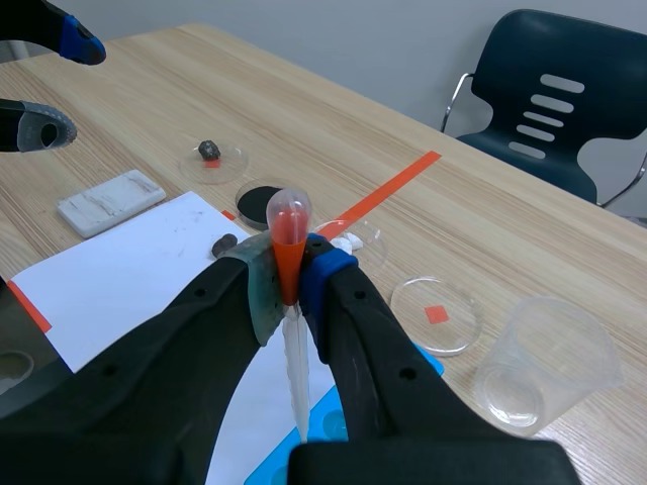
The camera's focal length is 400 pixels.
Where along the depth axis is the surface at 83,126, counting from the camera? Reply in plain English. From the viewpoint of this photo, the surface at 83,126 is 576 mm away.
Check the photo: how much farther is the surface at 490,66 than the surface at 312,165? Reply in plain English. Subtracting the depth of the surface at 312,165 from that of the surface at 490,66 gives 519 mm.
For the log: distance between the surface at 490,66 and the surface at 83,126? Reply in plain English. The distance from the surface at 490,66 to the surface at 83,126 is 1005 mm.
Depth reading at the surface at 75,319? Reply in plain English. Measured from the camera, the surface at 75,319 is 359 mm away.
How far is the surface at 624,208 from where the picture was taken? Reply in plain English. By my estimate, the surface at 624,208 is 1356 mm from the camera.
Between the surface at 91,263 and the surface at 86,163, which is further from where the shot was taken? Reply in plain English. Between the surface at 86,163 and the surface at 91,263, the greater distance from the camera belongs to the surface at 86,163.
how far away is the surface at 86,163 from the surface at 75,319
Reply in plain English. The segment joining the surface at 75,319 and the surface at 86,163 has a length of 253 mm.
